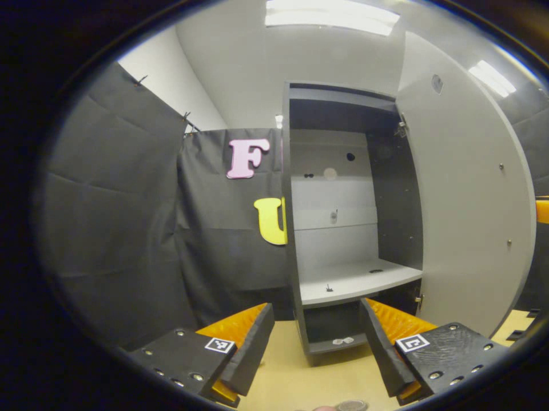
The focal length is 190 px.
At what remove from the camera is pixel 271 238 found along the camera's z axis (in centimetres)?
100.4

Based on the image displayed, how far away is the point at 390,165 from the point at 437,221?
291mm

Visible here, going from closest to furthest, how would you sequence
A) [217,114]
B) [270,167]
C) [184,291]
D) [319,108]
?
[319,108] → [184,291] → [270,167] → [217,114]

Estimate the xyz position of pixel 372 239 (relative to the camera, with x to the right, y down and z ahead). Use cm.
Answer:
(38.7, 15.7, 64.2)

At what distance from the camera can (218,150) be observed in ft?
3.768

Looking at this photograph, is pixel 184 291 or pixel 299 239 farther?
pixel 184 291

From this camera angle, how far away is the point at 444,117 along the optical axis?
24.3 cm

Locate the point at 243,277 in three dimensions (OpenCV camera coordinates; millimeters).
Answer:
(-183, 441, 928)

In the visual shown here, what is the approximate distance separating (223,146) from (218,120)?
155.8 cm

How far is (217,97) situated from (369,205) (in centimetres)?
246.8

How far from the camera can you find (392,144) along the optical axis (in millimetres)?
499

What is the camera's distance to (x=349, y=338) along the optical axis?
361 millimetres

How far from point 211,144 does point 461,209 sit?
4.417 feet

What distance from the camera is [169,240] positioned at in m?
0.890

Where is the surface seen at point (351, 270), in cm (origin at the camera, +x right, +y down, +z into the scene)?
(25.0, 25.3, 53.7)

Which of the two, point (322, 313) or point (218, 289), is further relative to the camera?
point (218, 289)

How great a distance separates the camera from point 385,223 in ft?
1.894

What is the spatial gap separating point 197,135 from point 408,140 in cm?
129.7

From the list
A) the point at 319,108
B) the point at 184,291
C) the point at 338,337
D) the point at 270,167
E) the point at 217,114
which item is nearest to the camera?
the point at 338,337

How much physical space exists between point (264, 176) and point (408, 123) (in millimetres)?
834

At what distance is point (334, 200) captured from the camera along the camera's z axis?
2.160 ft

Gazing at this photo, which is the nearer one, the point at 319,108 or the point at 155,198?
the point at 319,108

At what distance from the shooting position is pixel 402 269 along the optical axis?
435mm
